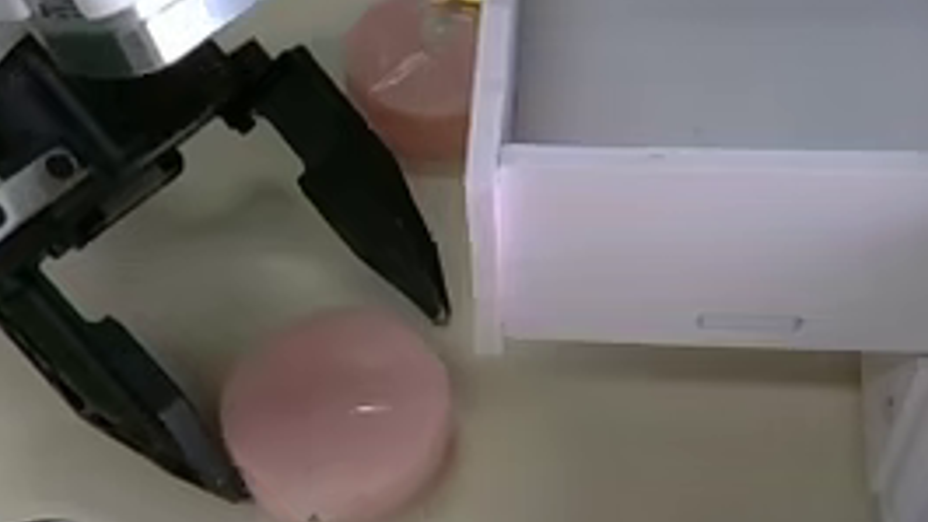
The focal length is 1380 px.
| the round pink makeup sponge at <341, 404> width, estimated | 0.054 m |
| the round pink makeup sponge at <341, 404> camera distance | 0.323 m |
